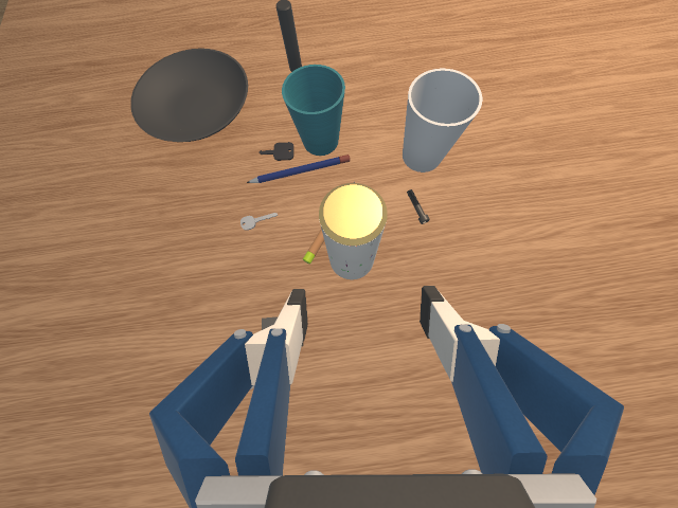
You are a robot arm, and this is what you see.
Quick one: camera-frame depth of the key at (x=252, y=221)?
35.8 centimeters
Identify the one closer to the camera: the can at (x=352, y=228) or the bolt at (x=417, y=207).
the can
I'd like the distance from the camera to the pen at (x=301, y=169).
37.1 centimeters
